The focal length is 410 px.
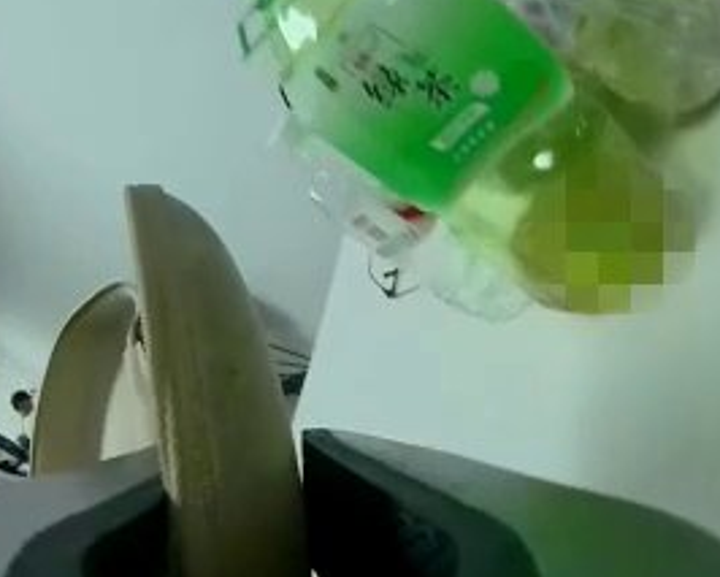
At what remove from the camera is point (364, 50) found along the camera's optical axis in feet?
0.502

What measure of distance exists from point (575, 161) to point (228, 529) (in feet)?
0.689

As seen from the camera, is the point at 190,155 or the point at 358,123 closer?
the point at 358,123

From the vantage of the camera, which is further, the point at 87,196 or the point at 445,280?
the point at 87,196

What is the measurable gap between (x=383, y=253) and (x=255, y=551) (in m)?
0.235

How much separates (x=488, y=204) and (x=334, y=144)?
8.6 centimetres

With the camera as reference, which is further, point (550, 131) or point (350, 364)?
point (350, 364)

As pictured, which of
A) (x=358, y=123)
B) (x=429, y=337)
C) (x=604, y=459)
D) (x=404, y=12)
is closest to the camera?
(x=404, y=12)

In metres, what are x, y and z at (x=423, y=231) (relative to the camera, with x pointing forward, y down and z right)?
(0.275, -0.037, 0.043)

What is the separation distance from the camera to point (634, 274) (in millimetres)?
236

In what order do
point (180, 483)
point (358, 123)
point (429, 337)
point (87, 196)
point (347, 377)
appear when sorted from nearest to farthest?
1. point (180, 483)
2. point (358, 123)
3. point (429, 337)
4. point (347, 377)
5. point (87, 196)

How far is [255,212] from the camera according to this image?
1321 millimetres

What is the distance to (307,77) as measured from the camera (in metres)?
0.166

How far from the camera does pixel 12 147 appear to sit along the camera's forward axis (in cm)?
120.6

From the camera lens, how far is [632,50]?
8.49 inches

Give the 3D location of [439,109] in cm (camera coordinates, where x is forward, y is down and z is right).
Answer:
(17.0, -7.7, 3.7)

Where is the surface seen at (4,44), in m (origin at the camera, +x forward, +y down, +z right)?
(0.862, -0.778, -1.139)

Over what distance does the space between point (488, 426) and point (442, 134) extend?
212 millimetres

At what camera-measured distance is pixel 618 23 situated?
0.209 metres

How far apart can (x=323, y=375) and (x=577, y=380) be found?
0.347m

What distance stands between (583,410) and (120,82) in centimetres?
129.6

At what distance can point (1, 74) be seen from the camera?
94.7 cm

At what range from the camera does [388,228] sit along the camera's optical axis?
0.275 meters
